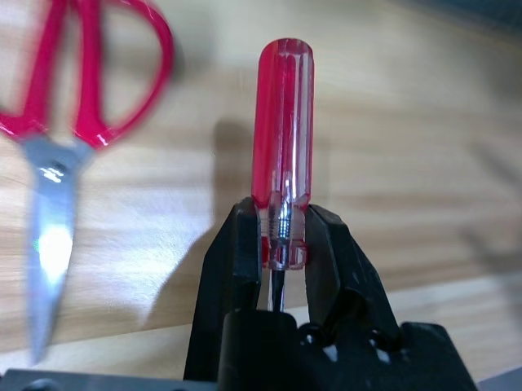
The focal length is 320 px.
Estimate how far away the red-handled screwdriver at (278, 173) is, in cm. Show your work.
Real span ≈ 2.1 cm
Edge pixels: (253, 173), (311, 175)
Span in pixels = sqrt((311 - 253)^2 + (175 - 173)^2) = 58 px
Depth = focal length * real span / span in pixels = 320 * 2.1 / 58 = 11.6 cm
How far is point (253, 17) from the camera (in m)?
0.202
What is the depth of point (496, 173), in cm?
21.5
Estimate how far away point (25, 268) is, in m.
0.116
